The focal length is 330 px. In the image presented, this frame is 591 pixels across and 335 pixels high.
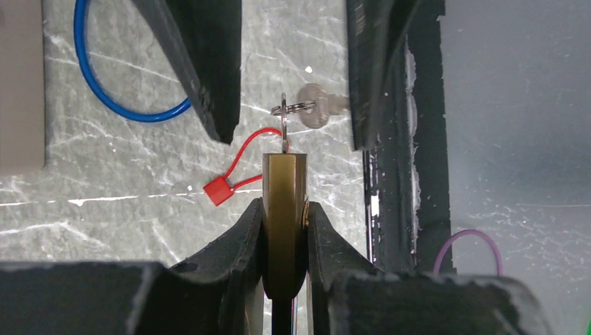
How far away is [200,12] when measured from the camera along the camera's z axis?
0.297 ft

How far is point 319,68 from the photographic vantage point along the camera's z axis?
1.582ft

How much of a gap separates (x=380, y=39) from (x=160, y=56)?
0.476 m

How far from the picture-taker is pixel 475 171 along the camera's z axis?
484 mm

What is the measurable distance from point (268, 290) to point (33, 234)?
53.4 cm

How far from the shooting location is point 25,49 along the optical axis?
43.5cm

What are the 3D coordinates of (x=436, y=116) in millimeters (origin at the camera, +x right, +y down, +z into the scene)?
(211, -76, 481)

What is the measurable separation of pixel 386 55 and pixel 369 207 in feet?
1.398

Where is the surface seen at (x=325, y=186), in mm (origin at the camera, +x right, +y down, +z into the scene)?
(45, 27, 485)

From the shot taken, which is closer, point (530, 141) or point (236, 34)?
point (236, 34)

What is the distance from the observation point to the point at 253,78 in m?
0.481

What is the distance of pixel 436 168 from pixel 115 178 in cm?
47.2

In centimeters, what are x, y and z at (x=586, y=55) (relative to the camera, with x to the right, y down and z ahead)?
(44.4, -17.0, 48.5)

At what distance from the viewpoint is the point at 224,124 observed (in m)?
0.107

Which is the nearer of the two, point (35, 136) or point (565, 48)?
point (35, 136)

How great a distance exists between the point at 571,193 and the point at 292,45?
18.93 inches

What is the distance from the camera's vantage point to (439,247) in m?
0.483

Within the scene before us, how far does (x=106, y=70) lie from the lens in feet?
1.573

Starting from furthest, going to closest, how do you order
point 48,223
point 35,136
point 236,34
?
point 48,223
point 35,136
point 236,34

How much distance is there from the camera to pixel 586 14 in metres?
0.484

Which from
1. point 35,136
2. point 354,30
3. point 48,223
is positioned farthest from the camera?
point 48,223

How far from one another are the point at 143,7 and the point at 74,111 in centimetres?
48.5

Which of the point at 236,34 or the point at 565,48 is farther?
the point at 565,48
